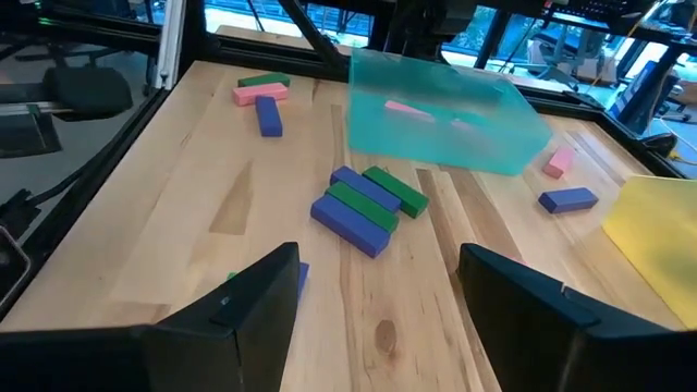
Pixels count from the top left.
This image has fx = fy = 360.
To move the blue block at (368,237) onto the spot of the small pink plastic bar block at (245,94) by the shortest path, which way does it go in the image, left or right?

Left.

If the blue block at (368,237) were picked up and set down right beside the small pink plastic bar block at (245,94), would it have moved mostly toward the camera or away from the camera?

Away from the camera.

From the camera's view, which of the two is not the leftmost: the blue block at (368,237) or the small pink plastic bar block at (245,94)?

The blue block.

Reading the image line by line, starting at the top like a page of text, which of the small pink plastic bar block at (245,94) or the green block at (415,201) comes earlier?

The small pink plastic bar block.

